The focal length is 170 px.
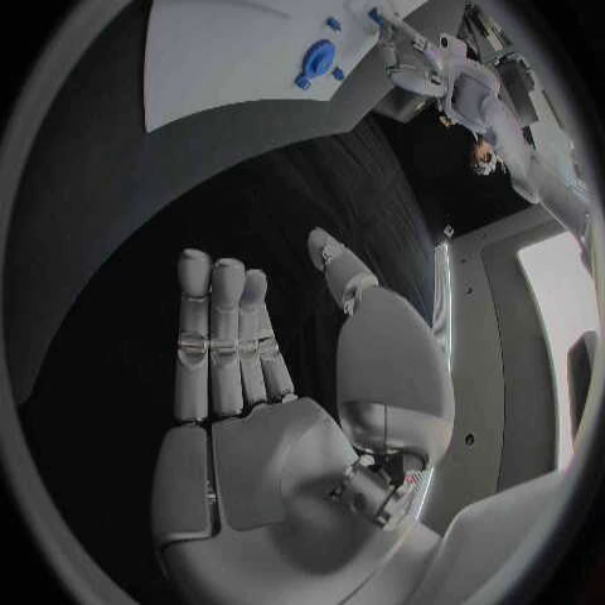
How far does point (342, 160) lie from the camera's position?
1.20m

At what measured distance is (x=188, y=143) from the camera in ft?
0.53

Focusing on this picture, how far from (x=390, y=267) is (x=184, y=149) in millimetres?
1523

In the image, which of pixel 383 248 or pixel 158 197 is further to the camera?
pixel 383 248

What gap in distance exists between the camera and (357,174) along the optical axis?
131.0 centimetres

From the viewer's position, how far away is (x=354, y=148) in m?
1.42

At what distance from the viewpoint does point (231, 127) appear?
0.665 ft

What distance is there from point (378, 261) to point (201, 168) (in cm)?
129.4

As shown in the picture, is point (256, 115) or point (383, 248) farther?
point (383, 248)

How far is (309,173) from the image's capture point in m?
0.93

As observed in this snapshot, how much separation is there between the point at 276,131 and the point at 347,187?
1029 millimetres

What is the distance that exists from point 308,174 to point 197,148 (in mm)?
889

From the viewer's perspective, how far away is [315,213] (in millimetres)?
904

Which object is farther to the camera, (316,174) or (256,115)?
(316,174)

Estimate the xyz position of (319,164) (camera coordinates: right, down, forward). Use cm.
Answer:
(15.0, -75.0, 101.0)

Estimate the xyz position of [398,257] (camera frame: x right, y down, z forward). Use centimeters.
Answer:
(101.2, -35.7, 150.3)

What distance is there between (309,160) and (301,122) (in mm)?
721

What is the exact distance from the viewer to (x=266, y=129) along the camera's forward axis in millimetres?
274

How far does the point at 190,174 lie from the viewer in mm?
219

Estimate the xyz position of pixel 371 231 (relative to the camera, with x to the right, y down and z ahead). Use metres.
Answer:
(0.590, -0.455, 1.244)

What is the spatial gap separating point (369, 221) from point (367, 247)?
0.24 m
